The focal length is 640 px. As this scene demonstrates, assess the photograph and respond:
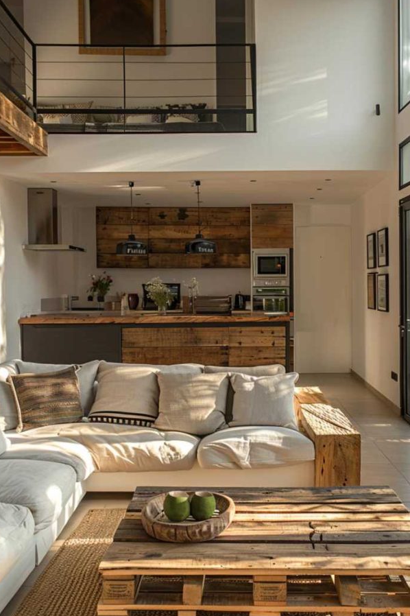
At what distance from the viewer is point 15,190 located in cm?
790

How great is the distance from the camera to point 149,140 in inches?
281

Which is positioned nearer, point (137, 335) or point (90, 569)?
point (90, 569)

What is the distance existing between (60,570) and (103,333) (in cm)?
442

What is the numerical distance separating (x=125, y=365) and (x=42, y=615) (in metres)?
2.25

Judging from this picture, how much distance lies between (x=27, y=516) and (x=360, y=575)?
4.85 ft

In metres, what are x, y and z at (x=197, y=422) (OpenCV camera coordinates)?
(-0.05, 0.77, 4.30)

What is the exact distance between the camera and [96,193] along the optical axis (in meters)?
9.00

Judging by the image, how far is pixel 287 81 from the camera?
7.06 metres

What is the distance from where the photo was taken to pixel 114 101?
8.52 meters

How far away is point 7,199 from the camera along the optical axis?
7666mm

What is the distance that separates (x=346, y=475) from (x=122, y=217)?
281 inches

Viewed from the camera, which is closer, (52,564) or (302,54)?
(52,564)

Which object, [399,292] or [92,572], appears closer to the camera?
[92,572]

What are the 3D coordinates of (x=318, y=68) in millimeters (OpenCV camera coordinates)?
(1234, -2595, 7044)

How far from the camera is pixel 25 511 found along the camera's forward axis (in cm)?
293

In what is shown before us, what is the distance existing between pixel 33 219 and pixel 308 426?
539 cm

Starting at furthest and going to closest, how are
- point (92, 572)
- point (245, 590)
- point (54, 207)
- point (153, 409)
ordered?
point (54, 207)
point (153, 409)
point (92, 572)
point (245, 590)

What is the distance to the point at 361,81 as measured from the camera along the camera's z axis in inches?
275

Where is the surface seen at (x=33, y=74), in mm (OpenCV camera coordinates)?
(-1916, -2614, 7320)

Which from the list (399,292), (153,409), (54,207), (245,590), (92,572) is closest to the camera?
(245,590)

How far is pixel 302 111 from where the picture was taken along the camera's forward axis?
23.1 feet

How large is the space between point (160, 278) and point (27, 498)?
7.67 metres
